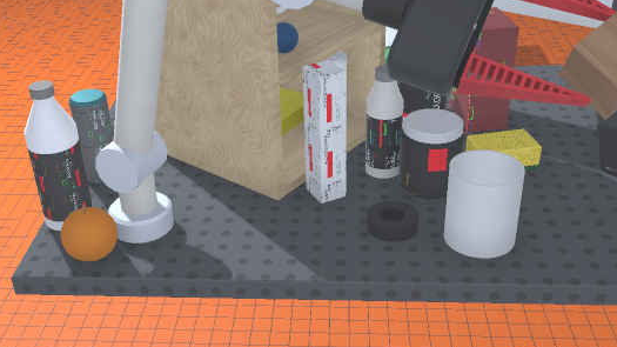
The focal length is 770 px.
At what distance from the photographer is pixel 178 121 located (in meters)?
1.145

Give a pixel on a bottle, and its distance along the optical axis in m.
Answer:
[383, 126], 1.080 m

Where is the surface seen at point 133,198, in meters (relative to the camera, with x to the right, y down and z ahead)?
(-0.225, 0.032, 0.977)

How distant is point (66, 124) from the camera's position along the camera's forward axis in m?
0.968

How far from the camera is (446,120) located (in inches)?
41.50

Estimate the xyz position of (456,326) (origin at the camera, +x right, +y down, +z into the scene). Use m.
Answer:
(0.342, 0.354, 1.805)

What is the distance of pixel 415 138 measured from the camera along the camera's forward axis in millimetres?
1035

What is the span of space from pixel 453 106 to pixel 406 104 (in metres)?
0.141

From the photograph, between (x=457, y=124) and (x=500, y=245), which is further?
(x=457, y=124)

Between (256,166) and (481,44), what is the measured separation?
385mm

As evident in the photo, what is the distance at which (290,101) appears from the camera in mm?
1255

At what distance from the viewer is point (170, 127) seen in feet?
3.814

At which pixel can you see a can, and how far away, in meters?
(92,127), 1.076 meters

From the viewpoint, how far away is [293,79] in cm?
131.6

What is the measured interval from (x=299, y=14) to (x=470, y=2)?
21.06 inches

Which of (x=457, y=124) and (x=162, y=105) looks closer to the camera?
(x=457, y=124)

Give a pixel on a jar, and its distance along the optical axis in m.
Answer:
(429, 151), 1.030 m

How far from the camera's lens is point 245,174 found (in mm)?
1100

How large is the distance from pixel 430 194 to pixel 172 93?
400 mm

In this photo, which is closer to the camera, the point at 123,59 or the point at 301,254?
the point at 123,59
